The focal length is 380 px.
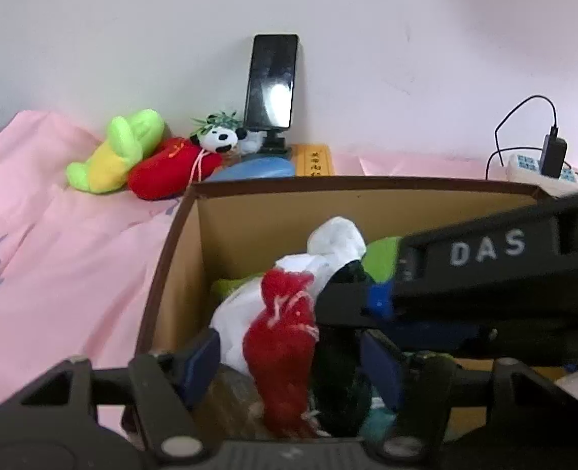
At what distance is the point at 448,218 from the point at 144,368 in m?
0.281

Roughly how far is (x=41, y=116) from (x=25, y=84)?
96mm

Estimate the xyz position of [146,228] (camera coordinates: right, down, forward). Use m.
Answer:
(-0.164, -0.008, 0.415)

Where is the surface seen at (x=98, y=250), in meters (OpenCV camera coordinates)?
(-0.211, 0.016, 0.380)

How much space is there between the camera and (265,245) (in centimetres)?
29.9

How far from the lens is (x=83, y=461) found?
0.160 feet

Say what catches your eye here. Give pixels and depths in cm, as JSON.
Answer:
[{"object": "brown cardboard box", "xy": [181, 262], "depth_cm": 22.8}, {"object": "red plush", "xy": [166, 171], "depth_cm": 48.4}, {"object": "small panda plush", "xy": [219, 138], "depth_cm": 52.2}, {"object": "pink printed bedspread", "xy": [4, 237], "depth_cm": 38.4}, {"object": "green-and-yellow plush", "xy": [115, 151], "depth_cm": 46.6}]

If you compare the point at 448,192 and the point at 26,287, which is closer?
the point at 448,192

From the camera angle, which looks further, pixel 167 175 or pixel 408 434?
pixel 167 175

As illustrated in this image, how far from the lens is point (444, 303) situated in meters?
0.089

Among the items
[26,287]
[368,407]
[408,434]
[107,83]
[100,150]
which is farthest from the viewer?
[107,83]

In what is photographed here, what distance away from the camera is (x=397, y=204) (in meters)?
0.294

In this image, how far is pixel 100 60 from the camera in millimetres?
548

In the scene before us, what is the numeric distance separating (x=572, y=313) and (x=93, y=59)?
2.327ft

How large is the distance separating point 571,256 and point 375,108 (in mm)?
581

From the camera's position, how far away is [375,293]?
0.431 ft

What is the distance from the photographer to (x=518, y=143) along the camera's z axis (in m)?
0.602

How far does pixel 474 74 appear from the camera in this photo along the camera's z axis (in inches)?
21.52
